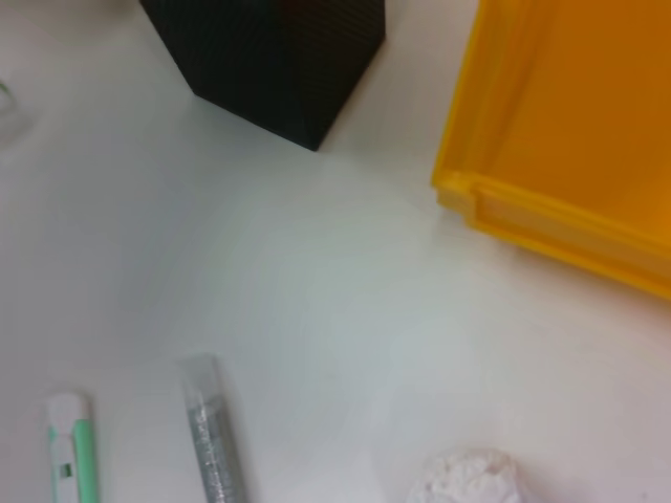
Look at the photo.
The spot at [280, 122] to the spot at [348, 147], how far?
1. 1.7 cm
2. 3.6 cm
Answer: 2
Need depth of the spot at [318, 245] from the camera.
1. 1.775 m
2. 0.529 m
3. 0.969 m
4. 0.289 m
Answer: 4
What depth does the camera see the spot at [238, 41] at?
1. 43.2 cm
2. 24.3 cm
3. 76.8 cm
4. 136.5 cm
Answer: 2
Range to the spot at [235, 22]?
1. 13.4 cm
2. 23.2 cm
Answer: 2
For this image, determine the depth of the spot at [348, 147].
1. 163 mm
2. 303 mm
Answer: 2
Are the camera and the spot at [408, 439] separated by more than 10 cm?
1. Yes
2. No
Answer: 1
